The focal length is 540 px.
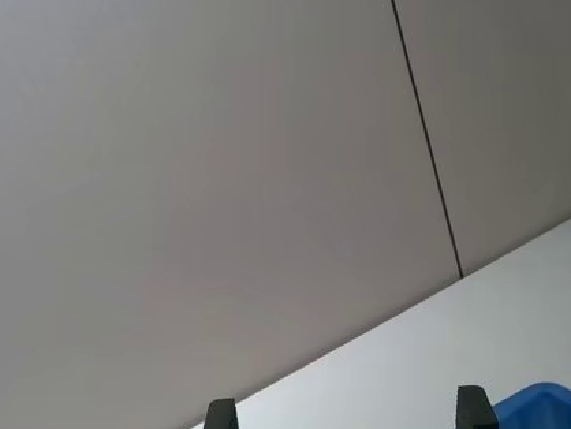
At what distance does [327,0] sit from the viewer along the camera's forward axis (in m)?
0.539

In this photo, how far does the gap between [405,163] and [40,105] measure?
1.203 feet

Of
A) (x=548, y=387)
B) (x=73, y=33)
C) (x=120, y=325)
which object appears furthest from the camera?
(x=120, y=325)

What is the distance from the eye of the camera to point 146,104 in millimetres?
488

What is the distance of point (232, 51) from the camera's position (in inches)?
20.12

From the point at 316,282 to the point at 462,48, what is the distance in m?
0.312

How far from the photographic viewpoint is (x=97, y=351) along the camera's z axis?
497 millimetres

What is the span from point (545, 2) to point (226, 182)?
448 mm

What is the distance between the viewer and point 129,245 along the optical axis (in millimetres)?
497

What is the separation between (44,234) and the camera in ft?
1.541

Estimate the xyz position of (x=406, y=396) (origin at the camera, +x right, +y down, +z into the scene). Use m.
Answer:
(0.109, 0.164, 0.475)

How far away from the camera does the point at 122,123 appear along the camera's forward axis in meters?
0.483

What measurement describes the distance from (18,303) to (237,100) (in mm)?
264

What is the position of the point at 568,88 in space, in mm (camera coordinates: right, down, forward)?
(363, -162, 670)

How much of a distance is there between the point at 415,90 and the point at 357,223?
0.161 metres

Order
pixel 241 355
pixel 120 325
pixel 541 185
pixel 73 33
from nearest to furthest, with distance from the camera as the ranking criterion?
pixel 73 33 → pixel 120 325 → pixel 241 355 → pixel 541 185

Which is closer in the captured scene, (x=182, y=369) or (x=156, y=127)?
(x=156, y=127)

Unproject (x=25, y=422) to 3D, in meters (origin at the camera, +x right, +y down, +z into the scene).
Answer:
(-0.229, 0.184, 0.481)

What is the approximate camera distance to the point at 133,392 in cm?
51.5

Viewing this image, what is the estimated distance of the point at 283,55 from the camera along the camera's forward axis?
0.530 meters

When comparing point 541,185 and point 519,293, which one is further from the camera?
point 541,185

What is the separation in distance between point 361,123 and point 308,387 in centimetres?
27.9

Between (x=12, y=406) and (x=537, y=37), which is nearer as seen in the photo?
(x=12, y=406)
